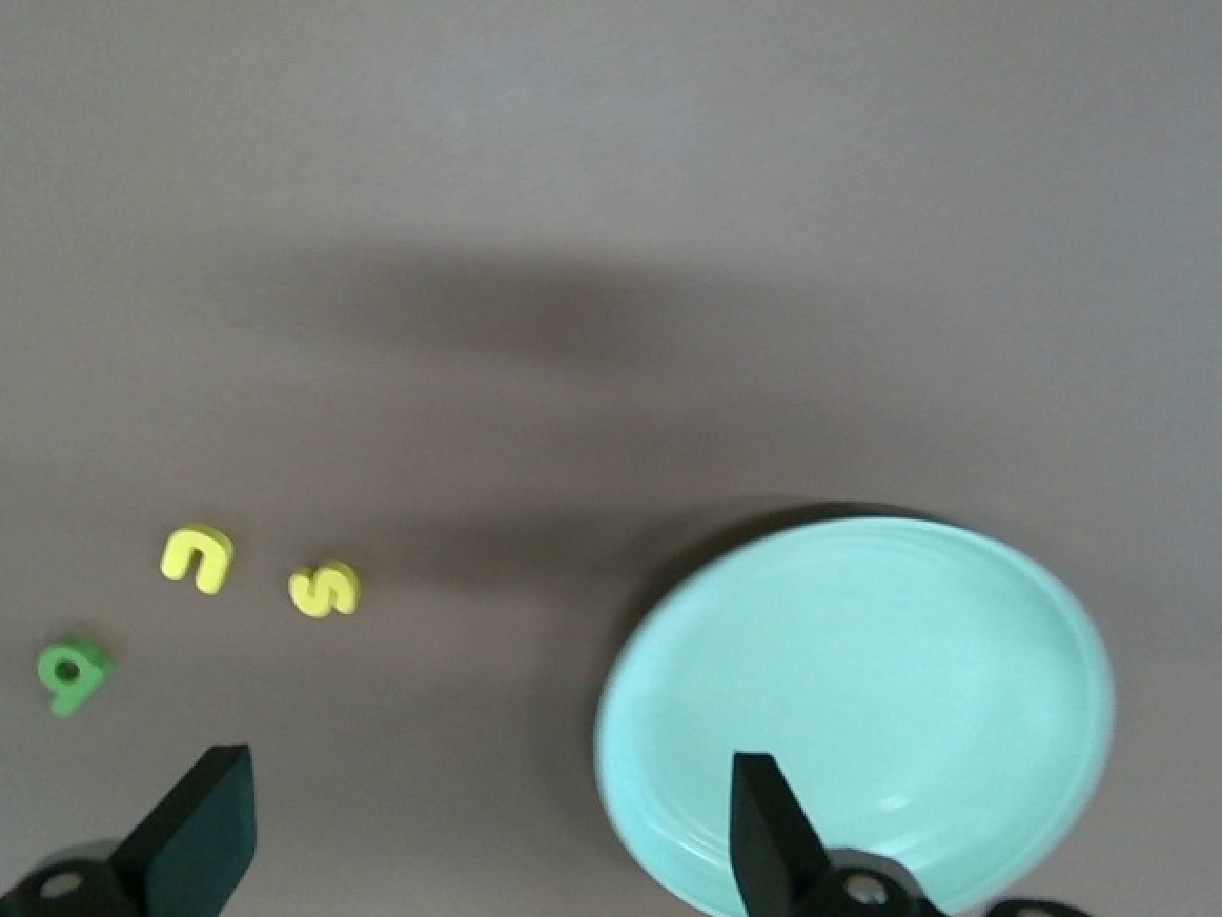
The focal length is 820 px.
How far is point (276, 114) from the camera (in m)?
0.272
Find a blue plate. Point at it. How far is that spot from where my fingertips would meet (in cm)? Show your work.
Where the fingertips would meet: at (500, 770), depth ≈ 16.4 cm
Blue plate: at (920, 676), depth ≈ 33.2 cm
Ahead = object depth - fingertip depth = 33.2 - 16.4 = 16.8 cm
Right of the fingertips ≈ 16.1 cm
Down from the fingertips ≈ 2.3 cm
Total distance = √(ahead² + right² + down²) = √(16.8² + 16.1² + 2.3²) = 23.4 cm
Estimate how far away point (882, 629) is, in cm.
32.5
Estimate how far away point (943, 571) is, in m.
0.313
